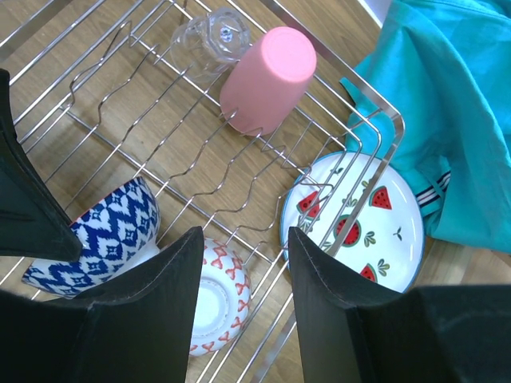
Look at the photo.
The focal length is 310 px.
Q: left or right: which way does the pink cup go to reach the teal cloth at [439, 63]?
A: right
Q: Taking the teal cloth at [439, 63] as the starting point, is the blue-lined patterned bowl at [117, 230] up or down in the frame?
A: down
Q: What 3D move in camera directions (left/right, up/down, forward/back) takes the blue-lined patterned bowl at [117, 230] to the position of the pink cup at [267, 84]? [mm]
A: right: 105; up: 121; forward: 56
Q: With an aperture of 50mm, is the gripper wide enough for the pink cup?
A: No
